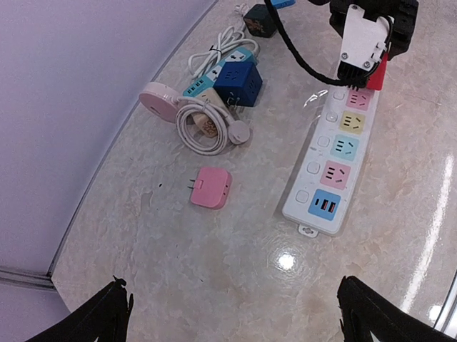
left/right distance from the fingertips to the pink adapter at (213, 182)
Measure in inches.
For the pink adapter at (213, 182): 1.0 in left.
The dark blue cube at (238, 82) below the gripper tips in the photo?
No.
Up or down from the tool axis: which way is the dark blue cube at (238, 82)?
The gripper should go up.
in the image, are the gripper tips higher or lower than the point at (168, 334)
The gripper tips are higher in the image.
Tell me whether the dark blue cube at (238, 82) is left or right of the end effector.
Right for the dark blue cube at (238, 82).
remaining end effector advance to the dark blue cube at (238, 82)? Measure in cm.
The dark blue cube at (238, 82): 35.7 cm.
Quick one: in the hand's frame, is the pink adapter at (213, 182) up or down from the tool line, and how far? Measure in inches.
You'd move 4.0 in down.
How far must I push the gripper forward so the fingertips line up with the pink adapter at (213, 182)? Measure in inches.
Around 11.2 in to go.
